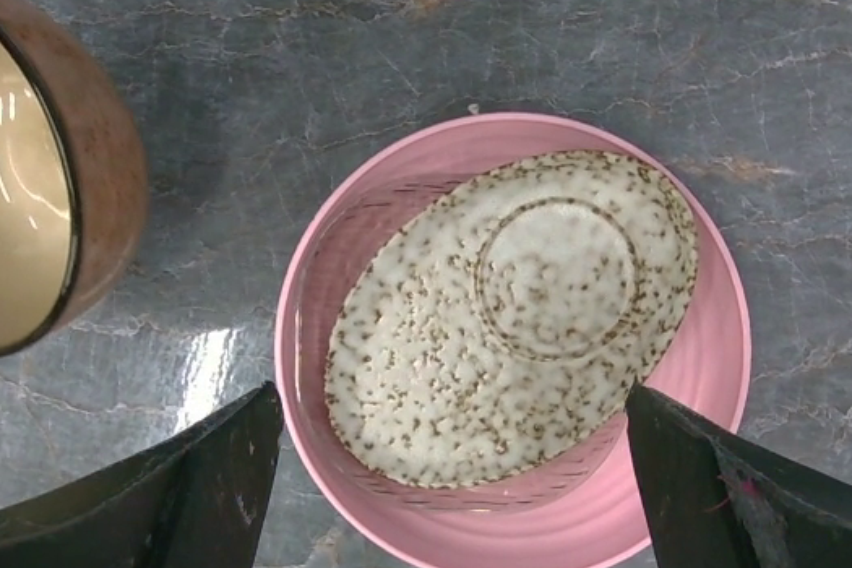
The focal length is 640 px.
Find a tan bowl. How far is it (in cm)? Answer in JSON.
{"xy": [7, 190], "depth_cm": 26.3}
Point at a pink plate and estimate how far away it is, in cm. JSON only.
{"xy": [567, 539], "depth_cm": 28.1}
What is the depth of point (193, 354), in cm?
30.1
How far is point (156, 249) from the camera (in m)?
0.301
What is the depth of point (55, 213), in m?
0.265
